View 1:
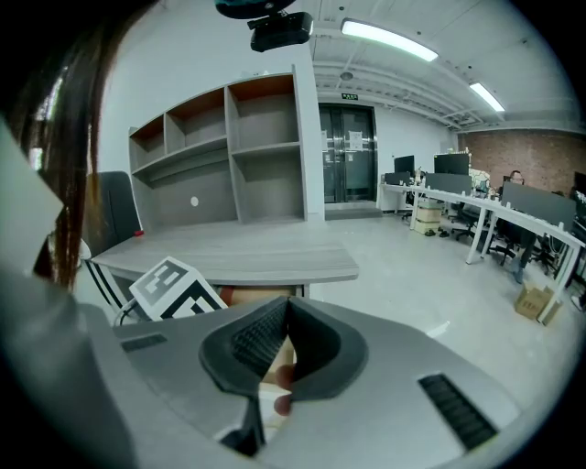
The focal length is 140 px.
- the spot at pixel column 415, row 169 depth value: 1.9 m
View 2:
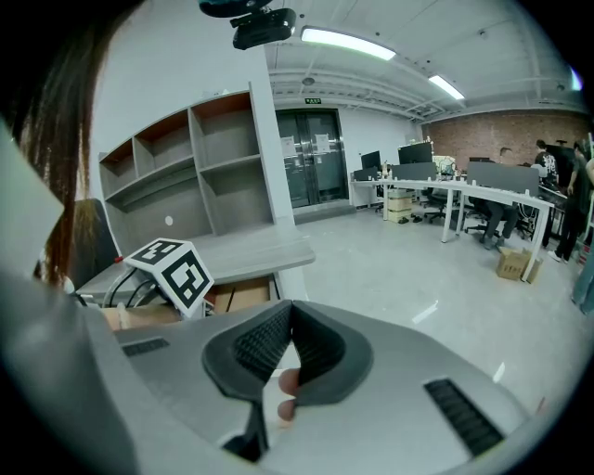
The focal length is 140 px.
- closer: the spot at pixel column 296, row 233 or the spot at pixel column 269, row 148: the spot at pixel column 296, row 233
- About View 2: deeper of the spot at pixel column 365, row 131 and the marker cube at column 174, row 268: the spot at pixel column 365, row 131
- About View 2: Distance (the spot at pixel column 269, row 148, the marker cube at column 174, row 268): 0.6 m
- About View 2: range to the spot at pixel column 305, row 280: 1.3 m
